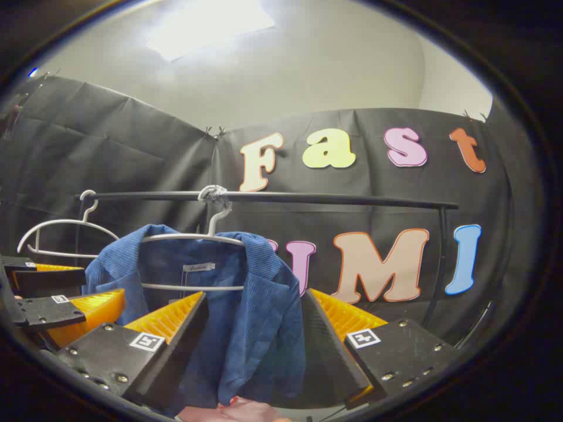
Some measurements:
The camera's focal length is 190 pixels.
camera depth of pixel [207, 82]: 110 cm
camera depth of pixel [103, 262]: 14 cm
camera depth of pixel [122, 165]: 57 cm
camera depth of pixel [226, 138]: 115 cm
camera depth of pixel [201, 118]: 121 cm
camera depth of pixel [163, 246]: 23 cm
